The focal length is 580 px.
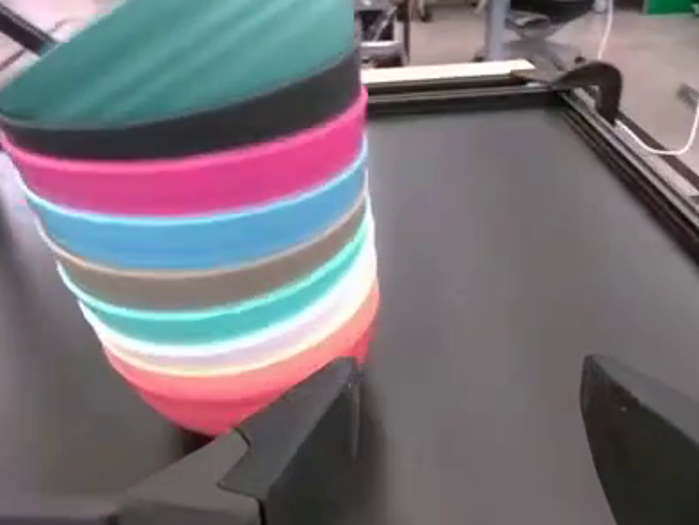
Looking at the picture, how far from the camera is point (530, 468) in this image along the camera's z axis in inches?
11.68

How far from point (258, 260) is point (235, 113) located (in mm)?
59

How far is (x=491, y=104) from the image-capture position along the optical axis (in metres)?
0.701

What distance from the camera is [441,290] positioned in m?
0.424

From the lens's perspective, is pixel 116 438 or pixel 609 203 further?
pixel 609 203

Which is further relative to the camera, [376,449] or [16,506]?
[376,449]

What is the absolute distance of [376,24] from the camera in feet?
6.835

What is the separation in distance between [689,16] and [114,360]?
186.39 inches

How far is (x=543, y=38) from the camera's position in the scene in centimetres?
293.8

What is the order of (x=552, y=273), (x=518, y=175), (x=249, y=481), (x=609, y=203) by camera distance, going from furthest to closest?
(x=518, y=175) → (x=609, y=203) → (x=552, y=273) → (x=249, y=481)

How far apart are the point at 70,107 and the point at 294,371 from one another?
14.0 cm

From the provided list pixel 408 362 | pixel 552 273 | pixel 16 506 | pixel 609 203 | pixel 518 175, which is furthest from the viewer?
pixel 518 175

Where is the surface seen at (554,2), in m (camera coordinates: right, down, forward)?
(0.980, -1.241, 2.706)

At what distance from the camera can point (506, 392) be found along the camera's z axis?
0.341 metres

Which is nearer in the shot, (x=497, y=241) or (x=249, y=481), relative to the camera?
(x=249, y=481)

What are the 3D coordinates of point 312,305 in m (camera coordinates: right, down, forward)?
(-0.016, 0.019, 0.257)

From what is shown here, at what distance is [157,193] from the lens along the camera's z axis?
0.675 ft

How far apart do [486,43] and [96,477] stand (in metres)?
2.620

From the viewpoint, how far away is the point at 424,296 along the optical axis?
1.377ft

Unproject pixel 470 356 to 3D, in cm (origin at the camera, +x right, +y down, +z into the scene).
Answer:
(7.9, 6.1, 36.7)

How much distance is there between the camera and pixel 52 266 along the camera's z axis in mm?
485

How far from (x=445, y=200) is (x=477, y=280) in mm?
122

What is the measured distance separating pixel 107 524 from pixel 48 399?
37.6cm
